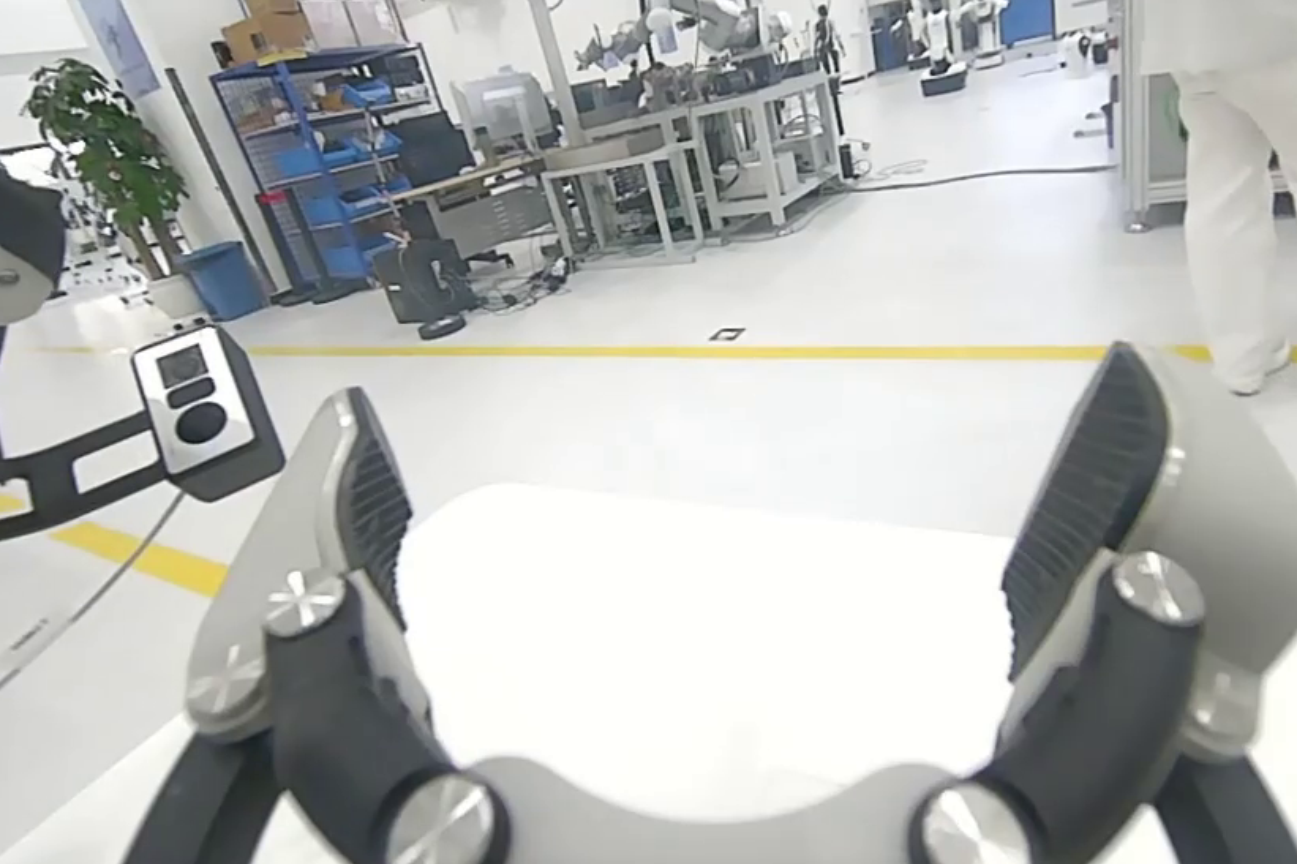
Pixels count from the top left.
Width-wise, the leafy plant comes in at 0.51 metres.
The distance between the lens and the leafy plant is 4.38 metres.
